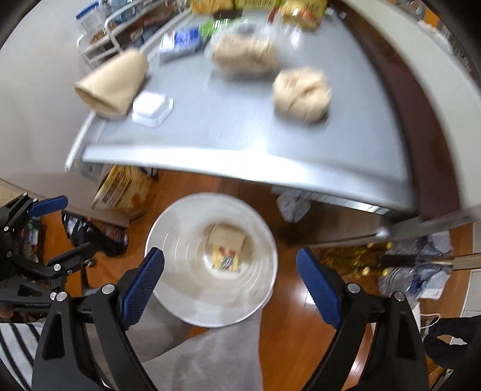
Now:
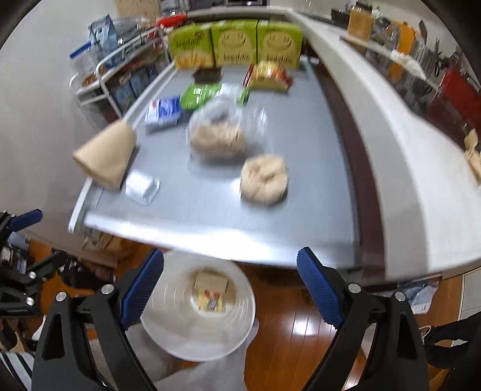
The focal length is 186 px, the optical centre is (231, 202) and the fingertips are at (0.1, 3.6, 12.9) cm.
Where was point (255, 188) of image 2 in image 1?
[293, 98]
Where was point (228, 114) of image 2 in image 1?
[257, 28]
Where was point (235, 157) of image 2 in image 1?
[264, 74]
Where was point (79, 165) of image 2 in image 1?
[82, 95]
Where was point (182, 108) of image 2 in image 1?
[202, 36]
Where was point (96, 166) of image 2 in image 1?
[101, 91]
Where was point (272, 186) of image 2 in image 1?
[312, 98]
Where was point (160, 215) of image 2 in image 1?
[172, 134]
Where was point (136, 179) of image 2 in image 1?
[146, 99]
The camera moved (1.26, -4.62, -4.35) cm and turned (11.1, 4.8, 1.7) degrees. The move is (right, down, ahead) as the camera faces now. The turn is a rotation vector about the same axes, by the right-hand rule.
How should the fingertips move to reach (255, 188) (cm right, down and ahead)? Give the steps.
In image 1: (293, 98)
Lens distortion: too large to triangulate
Depth by eye ≈ 18.8 cm
Right of the camera = (x − centre x) × depth ÷ focal length = (255 − 231) × 18.8 ÷ 186 = 2.4 cm
Down from the camera = (y − centre y) × depth ÷ focal length = (188 − 202) × 18.8 ÷ 186 = -1.4 cm
Offset = (right, down, depth) − fingertips = (2.4, -1.4, 18.8) − (0.1, 3.6, 12.9) = (2.3, -5.0, 5.9) cm
Between the fingers? no
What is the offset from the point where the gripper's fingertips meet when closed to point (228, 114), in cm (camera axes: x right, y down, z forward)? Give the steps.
In image 1: (257, 28)
Lens distortion: too large to triangulate
Depth by eye ≈ 20.3 cm
Right of the camera ≈ -0.3 cm
Down from the camera ≈ -10.4 cm
Offset = (right, down, depth) − fingertips = (-0.3, -10.4, 20.3) − (0.1, 3.6, 12.9) = (-0.4, -14.0, 7.4) cm
Between the fingers? no
